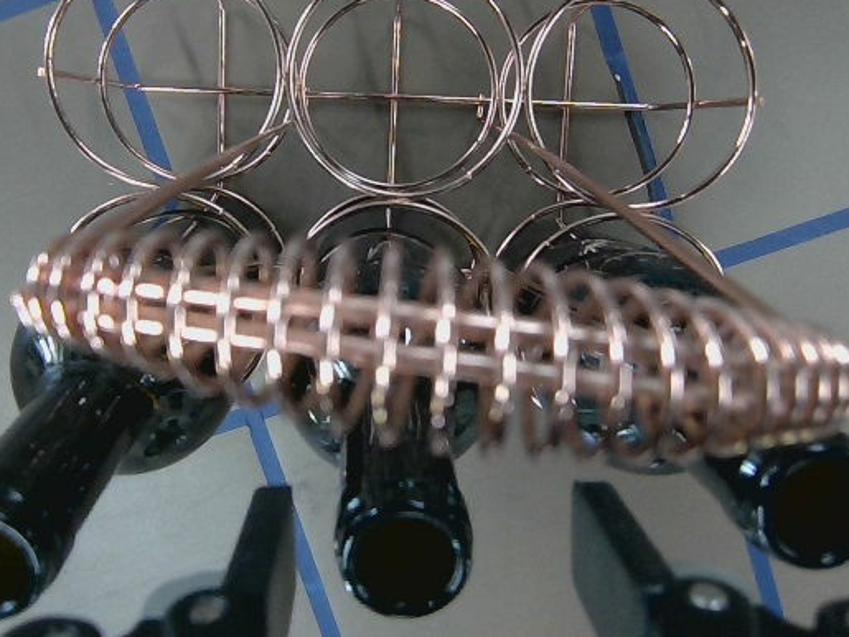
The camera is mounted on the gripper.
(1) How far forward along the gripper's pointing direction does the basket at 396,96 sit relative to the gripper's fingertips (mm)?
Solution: 240 mm
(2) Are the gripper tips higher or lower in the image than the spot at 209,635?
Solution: higher
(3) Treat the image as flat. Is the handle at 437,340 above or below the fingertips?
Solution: above
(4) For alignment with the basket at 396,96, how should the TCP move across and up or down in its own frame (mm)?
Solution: 1 mm to the left, 105 mm up
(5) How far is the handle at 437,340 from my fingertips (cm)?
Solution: 9.9 cm
